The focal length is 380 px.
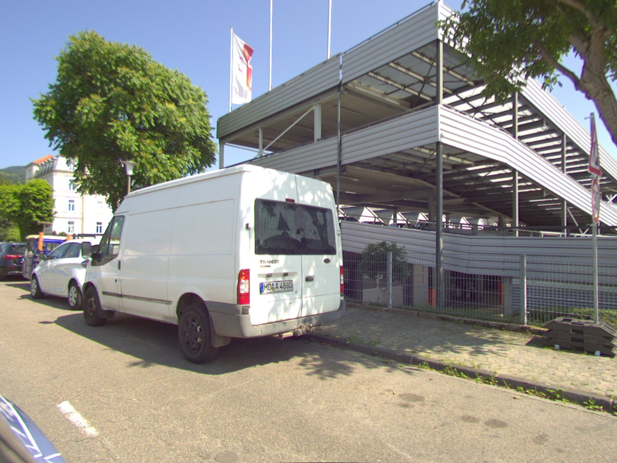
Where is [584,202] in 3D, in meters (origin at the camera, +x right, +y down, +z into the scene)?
(13.82, -1.42, 18.64)

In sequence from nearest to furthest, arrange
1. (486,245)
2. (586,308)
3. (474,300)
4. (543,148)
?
(586,308) < (486,245) < (543,148) < (474,300)

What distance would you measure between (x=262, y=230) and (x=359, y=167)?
11.1m

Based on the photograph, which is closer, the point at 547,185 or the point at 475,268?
the point at 475,268

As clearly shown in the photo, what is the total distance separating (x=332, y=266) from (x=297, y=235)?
81 centimetres

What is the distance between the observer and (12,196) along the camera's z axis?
28625 mm

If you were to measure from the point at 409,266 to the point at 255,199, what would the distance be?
4.99 metres

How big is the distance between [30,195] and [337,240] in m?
30.5

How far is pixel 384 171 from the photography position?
15.7m

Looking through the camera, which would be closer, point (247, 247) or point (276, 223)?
point (247, 247)

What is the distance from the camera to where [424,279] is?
6939mm

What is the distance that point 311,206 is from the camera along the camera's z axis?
197 inches

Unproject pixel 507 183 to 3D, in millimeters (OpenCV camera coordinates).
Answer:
(8622, -2005, 16258)

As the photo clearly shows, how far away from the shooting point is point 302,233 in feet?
16.0

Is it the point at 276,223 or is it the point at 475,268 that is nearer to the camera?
the point at 276,223

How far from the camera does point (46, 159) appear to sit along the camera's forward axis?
265ft

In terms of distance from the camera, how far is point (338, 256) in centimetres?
541

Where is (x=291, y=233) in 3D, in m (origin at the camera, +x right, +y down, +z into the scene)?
(-0.20, 0.03, 4.70)

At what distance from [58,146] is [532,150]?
2342cm

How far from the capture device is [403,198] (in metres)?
22.1

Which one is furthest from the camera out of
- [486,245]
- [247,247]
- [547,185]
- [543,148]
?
[543,148]

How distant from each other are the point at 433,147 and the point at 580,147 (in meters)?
11.7

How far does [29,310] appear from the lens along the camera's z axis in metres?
8.62
